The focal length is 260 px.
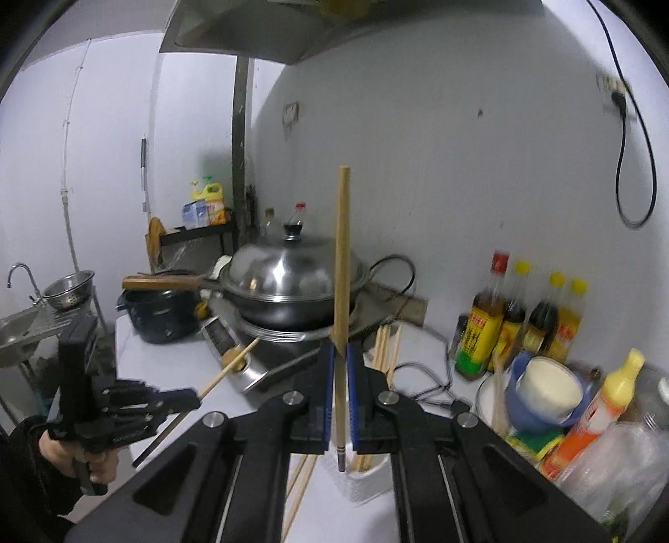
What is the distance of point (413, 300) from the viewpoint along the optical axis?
65.6cm

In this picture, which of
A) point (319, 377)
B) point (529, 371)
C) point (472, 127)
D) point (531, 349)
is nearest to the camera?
point (319, 377)

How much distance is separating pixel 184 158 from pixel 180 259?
0.52 meters

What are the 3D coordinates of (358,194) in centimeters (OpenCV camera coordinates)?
(5.6, -24.5, 71.2)

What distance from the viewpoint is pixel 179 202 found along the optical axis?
1.00m

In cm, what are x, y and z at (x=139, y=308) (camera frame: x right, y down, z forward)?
(-47.8, 6.9, 47.5)

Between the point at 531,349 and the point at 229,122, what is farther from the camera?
the point at 229,122

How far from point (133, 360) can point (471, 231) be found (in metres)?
0.86

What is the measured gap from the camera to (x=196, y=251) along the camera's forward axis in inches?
45.03

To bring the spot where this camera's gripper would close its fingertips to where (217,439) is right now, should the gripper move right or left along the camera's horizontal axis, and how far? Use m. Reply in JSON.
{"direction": "left", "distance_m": 0.035}

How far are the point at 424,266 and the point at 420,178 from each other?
218mm

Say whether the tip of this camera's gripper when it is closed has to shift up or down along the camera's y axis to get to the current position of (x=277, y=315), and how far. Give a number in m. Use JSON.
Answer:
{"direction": "down", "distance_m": 0.028}

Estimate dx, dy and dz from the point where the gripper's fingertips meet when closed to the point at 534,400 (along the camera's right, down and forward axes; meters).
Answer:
(0.275, 0.135, 0.122)

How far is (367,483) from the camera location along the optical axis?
208mm

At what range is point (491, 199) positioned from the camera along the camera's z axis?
450 mm

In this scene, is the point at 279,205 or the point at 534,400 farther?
the point at 279,205

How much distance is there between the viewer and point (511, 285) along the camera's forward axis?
44.3cm

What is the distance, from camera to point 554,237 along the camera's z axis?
0.37 m

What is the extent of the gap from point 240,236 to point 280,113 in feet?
1.91

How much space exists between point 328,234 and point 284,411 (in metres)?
0.79

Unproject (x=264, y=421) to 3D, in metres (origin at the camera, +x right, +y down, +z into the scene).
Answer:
(-0.022, 0.043, 0.066)

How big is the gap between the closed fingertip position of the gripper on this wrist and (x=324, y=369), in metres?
0.03

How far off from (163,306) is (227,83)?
116.5 centimetres

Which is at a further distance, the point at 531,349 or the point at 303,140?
the point at 303,140

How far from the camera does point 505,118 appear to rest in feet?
1.20

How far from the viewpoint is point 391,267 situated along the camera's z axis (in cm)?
69.2

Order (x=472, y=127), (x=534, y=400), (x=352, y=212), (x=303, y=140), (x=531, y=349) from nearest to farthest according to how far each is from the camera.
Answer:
(x=534, y=400), (x=531, y=349), (x=472, y=127), (x=352, y=212), (x=303, y=140)
